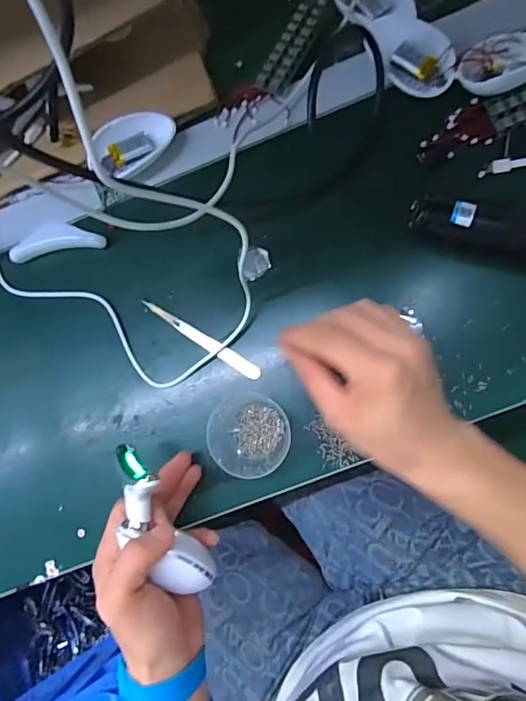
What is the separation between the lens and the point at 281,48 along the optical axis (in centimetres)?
45.2

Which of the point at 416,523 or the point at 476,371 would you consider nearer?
the point at 476,371

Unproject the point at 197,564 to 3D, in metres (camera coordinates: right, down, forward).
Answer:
(-0.048, 0.159, 0.362)

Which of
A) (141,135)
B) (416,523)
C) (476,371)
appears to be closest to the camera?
(476,371)

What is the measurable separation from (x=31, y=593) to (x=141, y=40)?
0.991 meters

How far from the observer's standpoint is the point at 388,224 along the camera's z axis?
0.430 metres

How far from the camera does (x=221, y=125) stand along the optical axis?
452 millimetres

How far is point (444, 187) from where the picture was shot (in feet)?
1.367

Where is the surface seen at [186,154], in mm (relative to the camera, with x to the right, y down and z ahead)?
(-70, -179, 445)

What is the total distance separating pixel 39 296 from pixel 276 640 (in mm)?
432

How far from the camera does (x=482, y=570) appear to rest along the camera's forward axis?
481 mm

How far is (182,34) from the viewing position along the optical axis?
47.3cm

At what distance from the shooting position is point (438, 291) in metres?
0.411

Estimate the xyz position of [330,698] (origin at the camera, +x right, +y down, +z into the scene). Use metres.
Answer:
(0.046, 0.235, 0.331)

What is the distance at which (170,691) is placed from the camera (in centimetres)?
32.8

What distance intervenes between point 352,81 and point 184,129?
0.165m

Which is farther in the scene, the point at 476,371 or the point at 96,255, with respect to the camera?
the point at 96,255

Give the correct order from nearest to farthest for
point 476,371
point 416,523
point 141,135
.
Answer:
point 476,371, point 141,135, point 416,523

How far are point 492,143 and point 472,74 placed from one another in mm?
59

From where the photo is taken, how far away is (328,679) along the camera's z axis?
347 mm

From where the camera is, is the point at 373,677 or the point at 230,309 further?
the point at 230,309

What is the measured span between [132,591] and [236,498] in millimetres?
129

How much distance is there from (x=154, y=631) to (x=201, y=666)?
57mm
